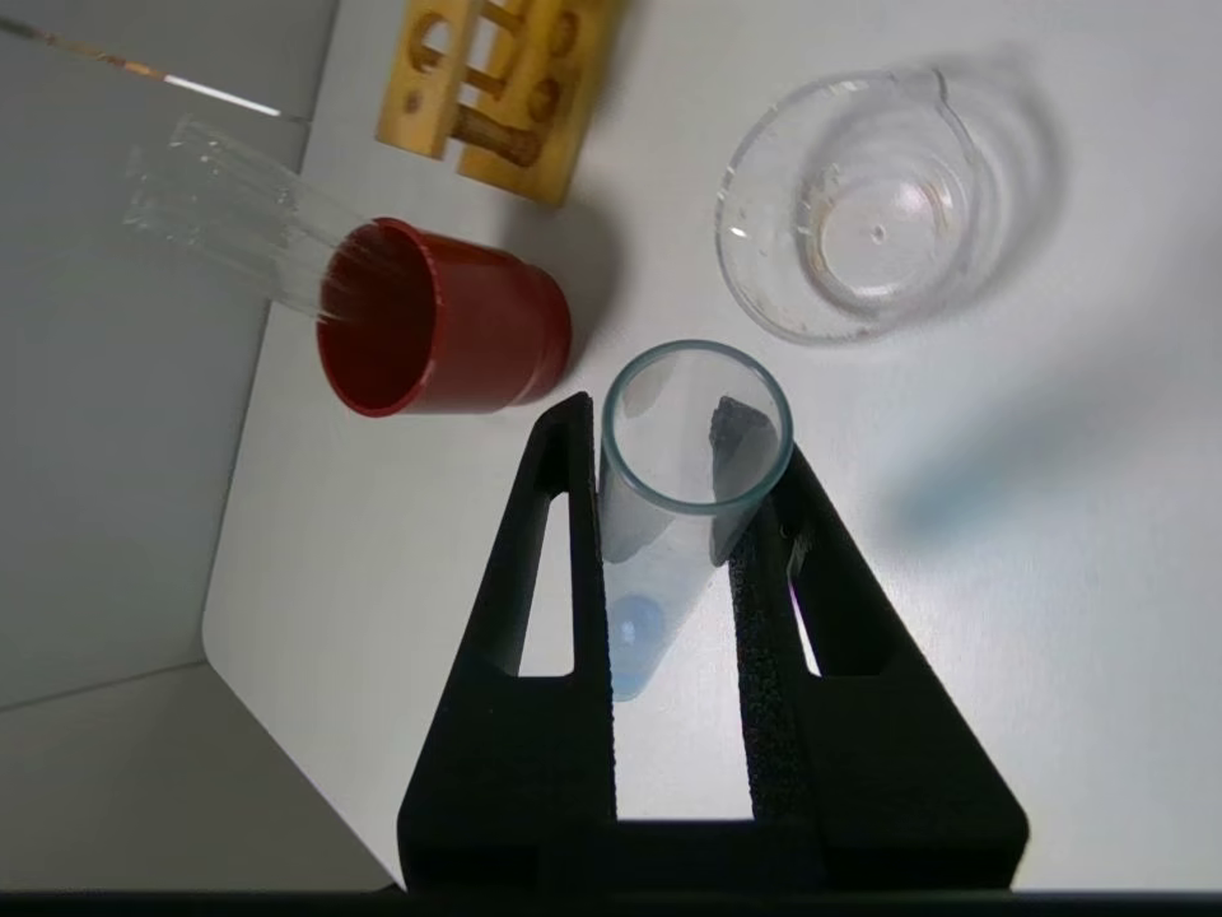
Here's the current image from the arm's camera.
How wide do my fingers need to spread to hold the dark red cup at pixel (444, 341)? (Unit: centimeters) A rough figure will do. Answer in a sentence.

The true width of the dark red cup at pixel (444, 341) is 7cm.

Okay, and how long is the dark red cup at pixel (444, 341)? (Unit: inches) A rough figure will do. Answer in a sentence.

The longest side of the dark red cup at pixel (444, 341) is approximately 4in.

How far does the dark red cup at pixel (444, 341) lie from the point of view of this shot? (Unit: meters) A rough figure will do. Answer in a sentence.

From the viewpoint of this photo, the dark red cup at pixel (444, 341) is 0.32m away.

